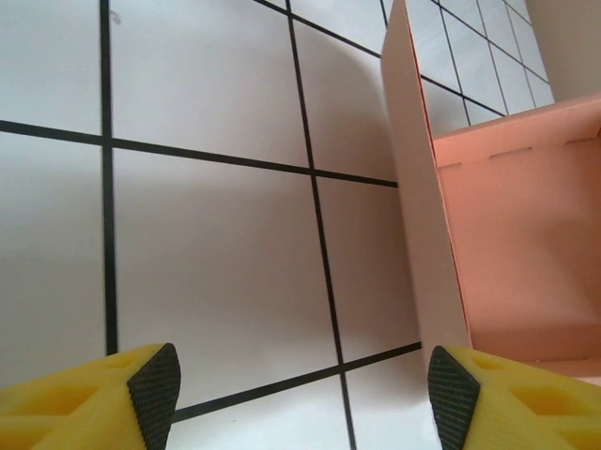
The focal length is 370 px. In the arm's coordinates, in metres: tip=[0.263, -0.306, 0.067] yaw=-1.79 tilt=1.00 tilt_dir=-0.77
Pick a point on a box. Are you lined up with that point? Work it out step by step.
Box: pixel (500, 194)
Going straight down, the gripper lands at: (201, 360)
Error right in the image: about 0.166 m
Error up in the image: about 0.095 m
Image right, in the arm's axes = (cos(yaw), sin(yaw)) = (cos(-1.79), sin(-1.79)) = (-0.217, -0.976)
Image up, in the arm's axes = (-sin(yaw), cos(yaw)) = (0.976, -0.217)
Move = error right * image right + error up * image up = 0.166 * (-0.217, -0.976) + 0.095 * (0.976, -0.217) = (0.057, -0.183) m
Target = tip + move = (0.263, -0.306) + (0.057, -0.183) = (0.320, -0.489) m
Distance to move = sqrt(0.057^2 + (-0.183)^2) = 0.192 m
Lined up (within 0.02 m)? 0.192 >= 0.02, so no
